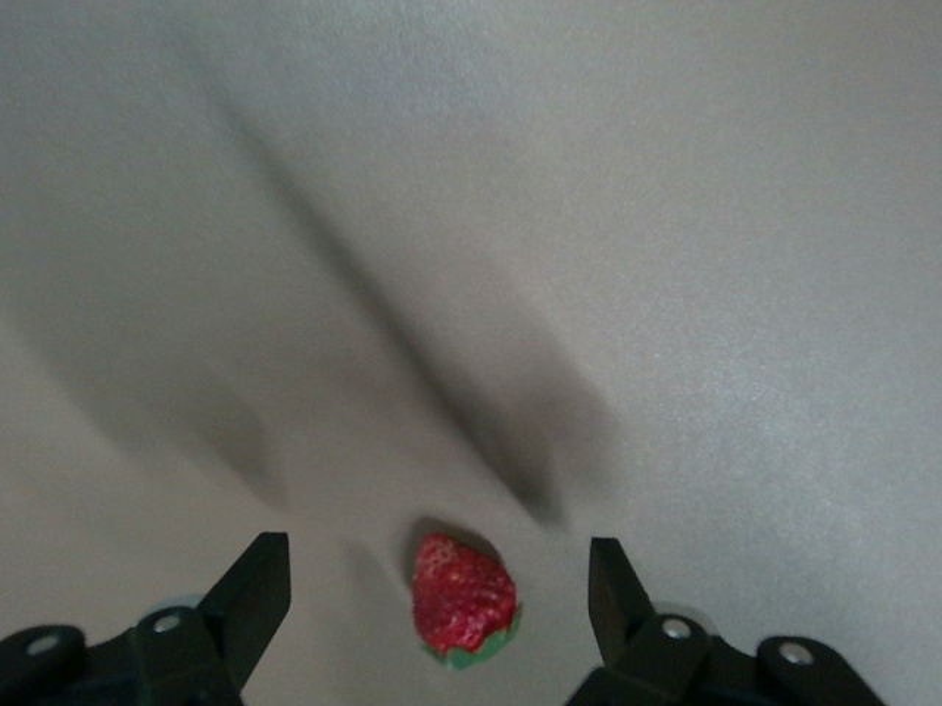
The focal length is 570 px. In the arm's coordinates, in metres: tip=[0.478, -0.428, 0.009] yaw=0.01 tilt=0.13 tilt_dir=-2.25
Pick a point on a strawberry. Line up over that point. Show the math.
Strawberry: at (465, 611)
Going straight down, the gripper lands at: (440, 571)
Offset right in the picture ≈ 0.008 m
Offset up in the picture ≈ -0.009 m
Picture right, in the arm's axes = (cos(yaw), sin(yaw)) = (cos(0.01), sin(0.01)) = (1.000, 0.010)
Picture up, in the arm's axes = (-sin(yaw), cos(yaw)) = (-0.010, 1.000)
Move = offset right × picture right + offset up × picture up = 0.008 × (1.000, 0.010) + (-0.009) × (-0.010, 1.000) = (0.008, -0.009) m
Target = tip + move = (0.478, -0.428) + (0.008, -0.009) = (0.486, -0.437) m
Distance to move = √(0.008² + (-0.009)²) = 0.012 m
Already lined up (within 0.02 m)? 0.012 < 0.02, so yes
